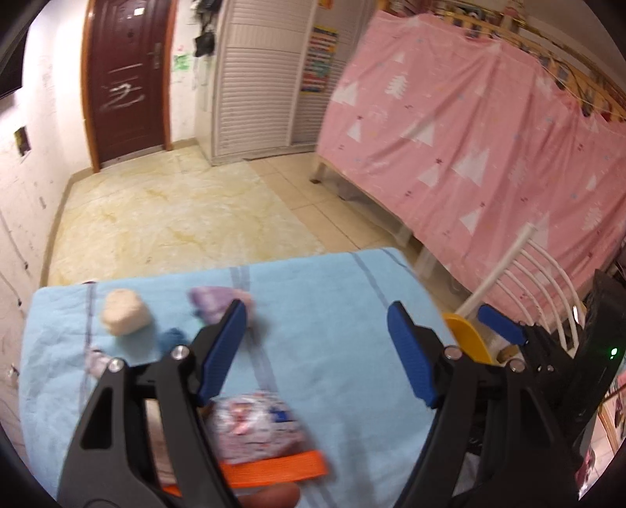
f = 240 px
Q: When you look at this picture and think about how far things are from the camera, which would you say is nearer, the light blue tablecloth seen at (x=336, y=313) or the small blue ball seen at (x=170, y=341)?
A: small blue ball
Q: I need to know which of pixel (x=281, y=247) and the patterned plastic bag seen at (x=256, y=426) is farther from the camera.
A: pixel (x=281, y=247)
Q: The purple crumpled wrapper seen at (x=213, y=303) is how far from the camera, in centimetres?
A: 20.2
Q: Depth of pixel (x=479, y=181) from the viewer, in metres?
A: 1.012
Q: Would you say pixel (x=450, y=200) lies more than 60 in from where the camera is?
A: no
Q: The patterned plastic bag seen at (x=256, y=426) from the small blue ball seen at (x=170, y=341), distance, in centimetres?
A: 10.5
